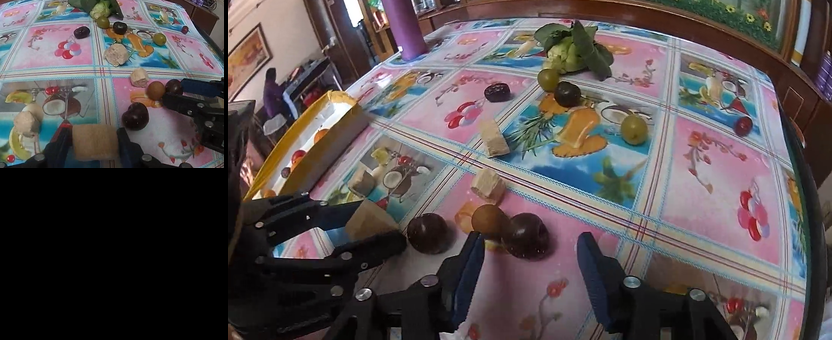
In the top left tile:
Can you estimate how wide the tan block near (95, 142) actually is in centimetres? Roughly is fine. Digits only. 3
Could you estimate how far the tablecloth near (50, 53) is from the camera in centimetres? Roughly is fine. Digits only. 19
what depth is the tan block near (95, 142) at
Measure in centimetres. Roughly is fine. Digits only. 10
